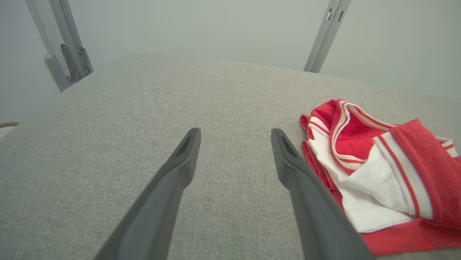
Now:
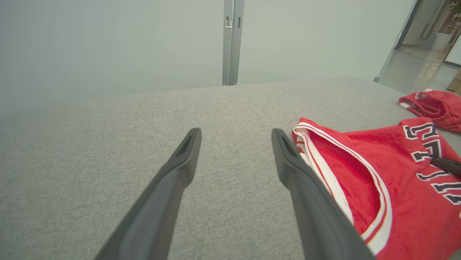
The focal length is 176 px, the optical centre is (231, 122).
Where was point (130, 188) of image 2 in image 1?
[251, 120]
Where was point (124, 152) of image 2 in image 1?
[242, 97]
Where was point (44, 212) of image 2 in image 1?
[193, 117]
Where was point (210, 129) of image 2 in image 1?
[309, 100]
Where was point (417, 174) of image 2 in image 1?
out of view
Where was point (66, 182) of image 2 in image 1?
[205, 104]
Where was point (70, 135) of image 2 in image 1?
[200, 76]
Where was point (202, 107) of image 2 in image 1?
[300, 82]
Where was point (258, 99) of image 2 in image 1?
[353, 90]
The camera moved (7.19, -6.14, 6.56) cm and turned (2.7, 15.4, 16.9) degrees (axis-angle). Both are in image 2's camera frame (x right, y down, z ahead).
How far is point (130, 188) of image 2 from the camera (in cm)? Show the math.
Same point in image 1: (251, 120)
Lens distortion: small
Corrected for the turn = (251, 120) rotated by (-2.7, -15.4, -16.9) degrees = (204, 129)
Disparity in x = 204 - 130 = 74 px
Pixels from centre = 204 - 231 = -27 px
Depth = (focal length * move right - pixels from centre * move ahead) / disparity = (176 * 7.19 - (-27) * 6.56) / 74 = (1265.44 - (-177.12)) / 74 = 1442.56 / 74 = 19.5 cm
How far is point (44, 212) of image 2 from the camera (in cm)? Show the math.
Same point in image 1: (193, 117)
Lens distortion: too large to triangulate
Depth by eye: about 16.2 cm
